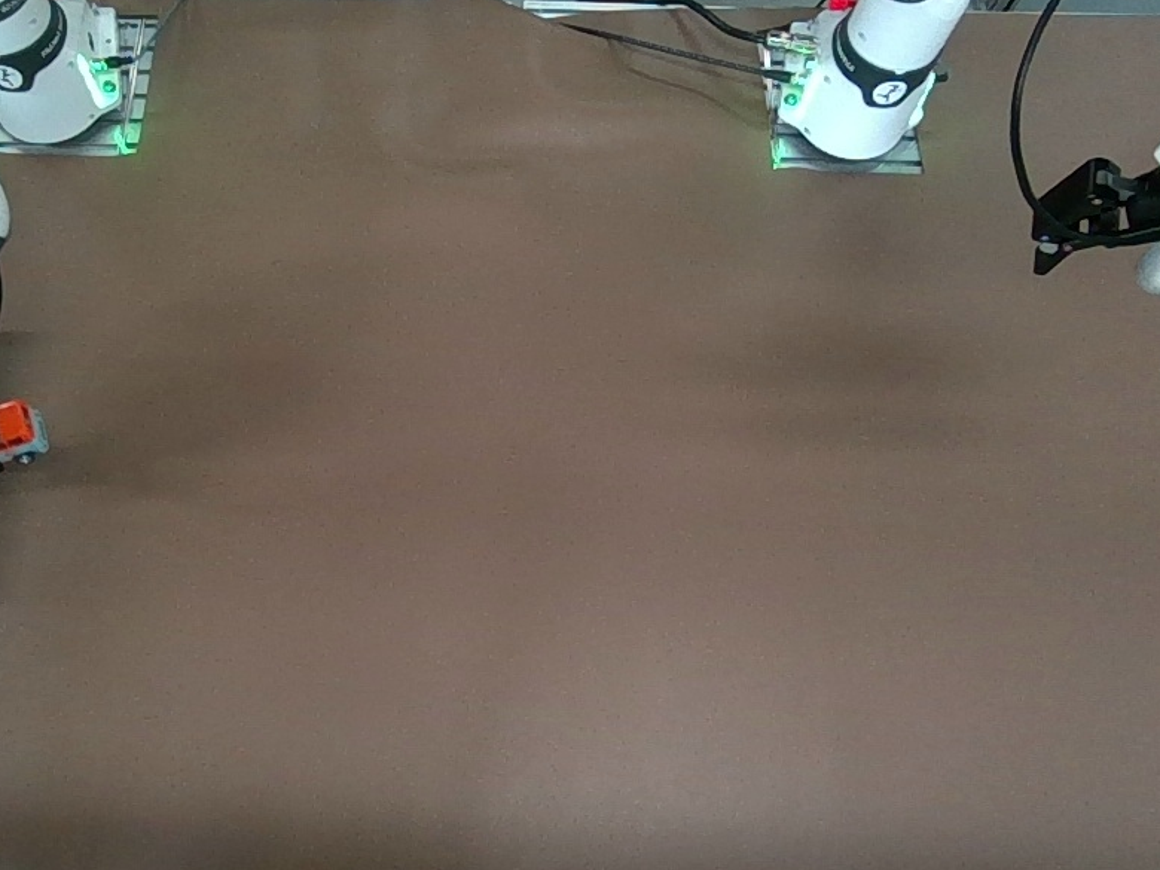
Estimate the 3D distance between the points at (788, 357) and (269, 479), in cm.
63.0
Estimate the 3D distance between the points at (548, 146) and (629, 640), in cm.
63.9
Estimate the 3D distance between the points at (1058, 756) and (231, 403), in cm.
98.0
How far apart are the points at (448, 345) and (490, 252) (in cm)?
13.8
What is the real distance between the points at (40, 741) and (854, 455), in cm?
95.2
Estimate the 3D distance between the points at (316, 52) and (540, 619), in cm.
80.6
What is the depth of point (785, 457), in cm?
111.9
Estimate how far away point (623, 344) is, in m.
1.164
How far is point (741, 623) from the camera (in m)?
1.055
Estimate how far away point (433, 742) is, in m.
1.017
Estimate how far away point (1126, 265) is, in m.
1.199
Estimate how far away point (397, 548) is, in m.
1.084
